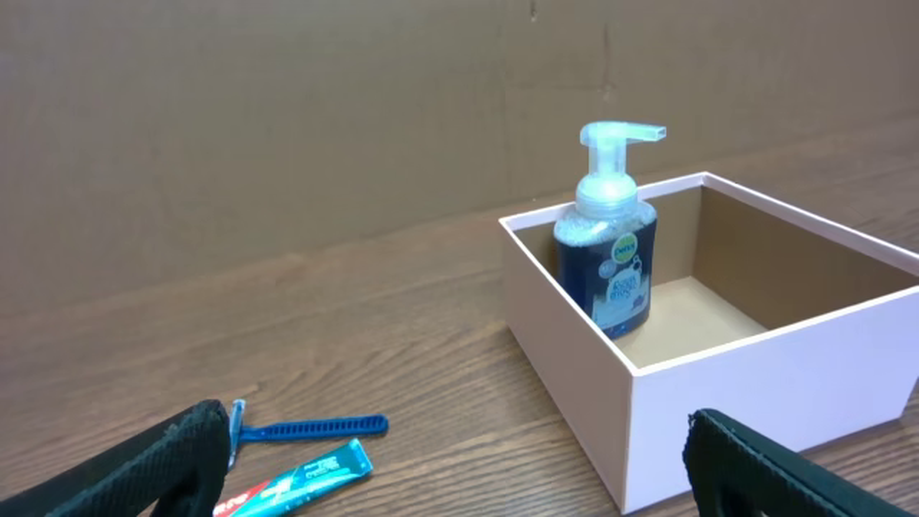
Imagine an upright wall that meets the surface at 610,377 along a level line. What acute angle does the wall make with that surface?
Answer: ~0 deg
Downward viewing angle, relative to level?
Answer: ~28 deg
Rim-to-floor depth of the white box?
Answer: ~102 mm
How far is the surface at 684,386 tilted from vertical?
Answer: ~1 deg
